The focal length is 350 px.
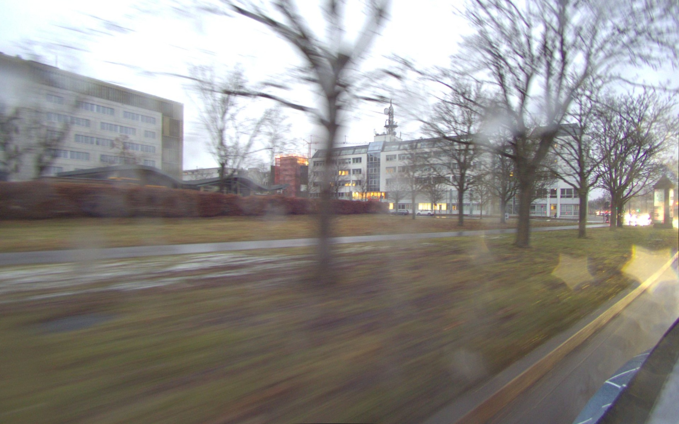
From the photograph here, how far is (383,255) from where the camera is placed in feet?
33.2

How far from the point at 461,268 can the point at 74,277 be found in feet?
26.7

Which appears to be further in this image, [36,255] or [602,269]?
[36,255]

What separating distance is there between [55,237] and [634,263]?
63.5 ft

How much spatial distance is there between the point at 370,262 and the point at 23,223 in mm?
19390

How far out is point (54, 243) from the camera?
1082cm

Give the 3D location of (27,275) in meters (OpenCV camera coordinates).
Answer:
(-5.71, 1.20, 6.52)

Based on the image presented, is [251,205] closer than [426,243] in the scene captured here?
No

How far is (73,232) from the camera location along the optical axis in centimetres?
1523

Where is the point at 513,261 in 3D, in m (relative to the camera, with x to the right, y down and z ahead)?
(4.87, 1.40, 9.58)

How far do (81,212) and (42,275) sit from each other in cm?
1759

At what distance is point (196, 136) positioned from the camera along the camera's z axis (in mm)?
9476

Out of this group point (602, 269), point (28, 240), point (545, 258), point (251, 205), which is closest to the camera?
point (602, 269)

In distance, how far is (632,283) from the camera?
6777 mm

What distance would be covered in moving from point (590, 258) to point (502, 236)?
8.10 metres

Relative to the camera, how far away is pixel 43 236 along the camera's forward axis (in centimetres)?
1395

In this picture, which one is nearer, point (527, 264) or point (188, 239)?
point (527, 264)

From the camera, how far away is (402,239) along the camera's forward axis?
1521 centimetres

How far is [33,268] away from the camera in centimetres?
707

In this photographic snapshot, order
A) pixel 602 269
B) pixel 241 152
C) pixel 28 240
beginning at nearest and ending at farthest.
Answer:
pixel 602 269 → pixel 28 240 → pixel 241 152

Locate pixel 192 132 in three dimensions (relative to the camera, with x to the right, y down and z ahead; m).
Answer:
(-3.75, -1.92, 9.26)

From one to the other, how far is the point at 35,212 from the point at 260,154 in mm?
26713

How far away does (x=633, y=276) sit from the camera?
7320mm
